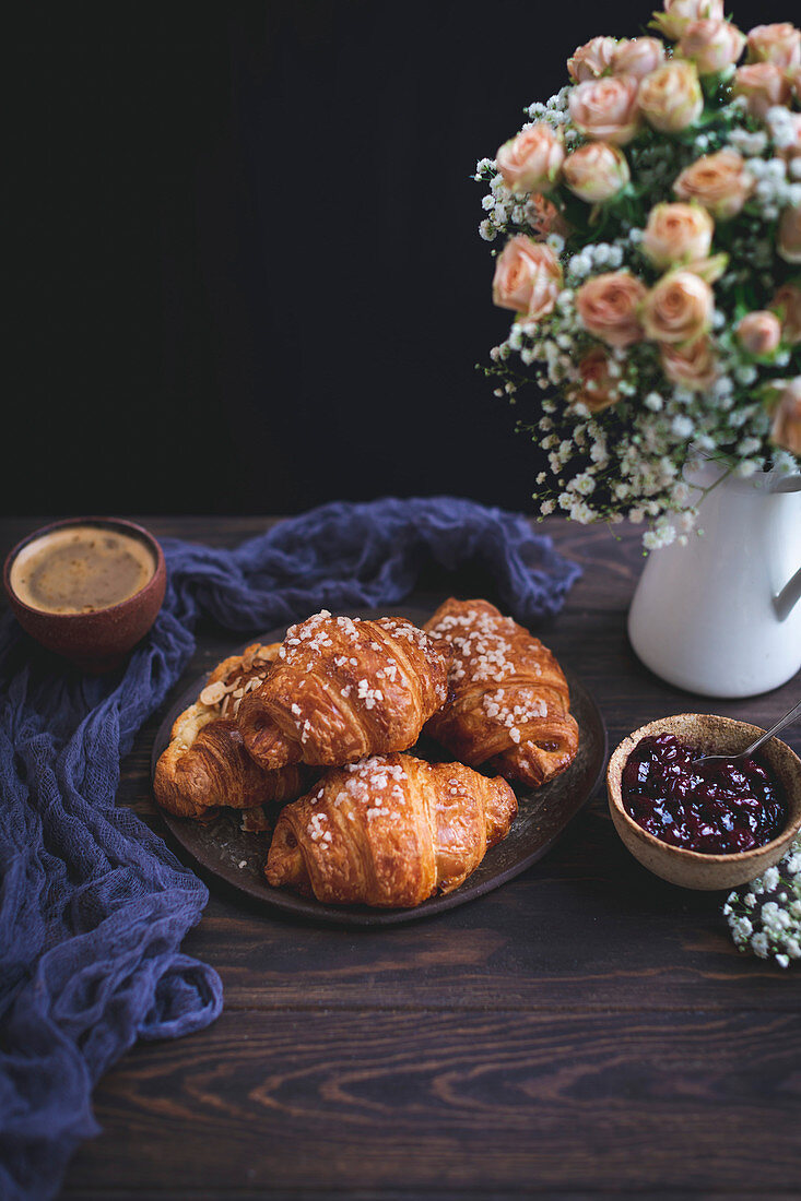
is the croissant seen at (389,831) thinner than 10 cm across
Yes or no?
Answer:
Yes
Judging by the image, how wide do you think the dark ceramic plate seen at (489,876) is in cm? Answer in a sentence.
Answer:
The span of the dark ceramic plate seen at (489,876) from edge to edge is 24.6 cm.
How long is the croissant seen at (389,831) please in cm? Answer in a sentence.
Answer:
At its longest, the croissant seen at (389,831) measures roughly 14.1 cm.
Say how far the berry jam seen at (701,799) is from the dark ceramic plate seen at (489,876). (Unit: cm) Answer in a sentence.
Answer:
The distance from the berry jam seen at (701,799) to the dark ceramic plate seen at (489,876) is 12.8 cm.
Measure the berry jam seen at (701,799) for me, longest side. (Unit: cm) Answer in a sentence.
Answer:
End to end, the berry jam seen at (701,799) spans about 9.5 cm.
